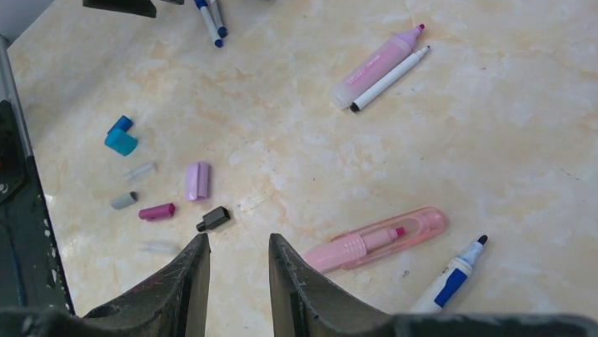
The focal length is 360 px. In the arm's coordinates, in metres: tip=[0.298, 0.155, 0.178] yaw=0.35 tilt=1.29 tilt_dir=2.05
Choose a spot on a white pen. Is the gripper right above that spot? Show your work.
White pen: pixel (411, 60)
Spot straight below the gripper: (324, 291)
Gap right in the picture ≈ 0.095 m
Gap up in the picture ≈ 0.191 m
Picture right, in the arm's axes = (cos(yaw), sin(yaw)) = (cos(0.35), sin(0.35)) = (0.939, 0.343)
Picture up, in the arm's axes = (-sin(yaw), cos(yaw)) = (-0.343, 0.939)
Move = gap right * picture right + gap up * picture up = 0.095 * (0.939, 0.343) + 0.191 * (-0.343, 0.939) = (0.024, 0.212) m
New position = tip + move = (0.298, 0.155) + (0.024, 0.212) = (0.322, 0.367) m
Length of the move = sqrt(0.024^2 + 0.212^2) = 0.213 m
Lined up (within 0.02 m)? 0.213 >= 0.02, so no
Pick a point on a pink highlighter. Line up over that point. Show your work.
Pink highlighter: pixel (360, 246)
Spot straight below the gripper: (324, 291)
Gap right in the picture ≈ 0.033 m
Gap up in the picture ≈ 0.031 m
Picture right, in the arm's axes = (cos(yaw), sin(yaw)) = (cos(0.35), sin(0.35)) = (0.939, 0.343)
Picture up, in the arm's axes = (-sin(yaw), cos(yaw)) = (-0.343, 0.939)
Move = gap right * picture right + gap up * picture up = 0.033 * (0.939, 0.343) + 0.031 * (-0.343, 0.939) = (0.020, 0.040) m
New position = tip + move = (0.298, 0.155) + (0.020, 0.040) = (0.318, 0.195) m
Length of the move = sqrt(0.020^2 + 0.040^2) = 0.045 m
Lined up to begin with (within 0.02 m)? 0.045 >= 0.02, so no
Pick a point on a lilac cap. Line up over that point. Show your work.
Lilac cap: pixel (198, 168)
Spot straight below the gripper: (324, 291)
Gap right in the picture ≈ -0.116 m
Gap up in the picture ≈ 0.125 m
Picture right, in the arm's axes = (cos(yaw), sin(yaw)) = (cos(0.35), sin(0.35)) = (0.939, 0.343)
Picture up, in the arm's axes = (-sin(yaw), cos(yaw)) = (-0.343, 0.939)
Move = gap right * picture right + gap up * picture up = -0.116 * (0.939, 0.343) + 0.125 * (-0.343, 0.939) = (-0.152, 0.078) m
New position = tip + move = (0.298, 0.155) + (-0.152, 0.078) = (0.146, 0.233) m
Length of the move = sqrt((-0.152)^2 + 0.078^2) = 0.171 m
Lined up to begin with (within 0.02 m)? 0.171 >= 0.02, so no
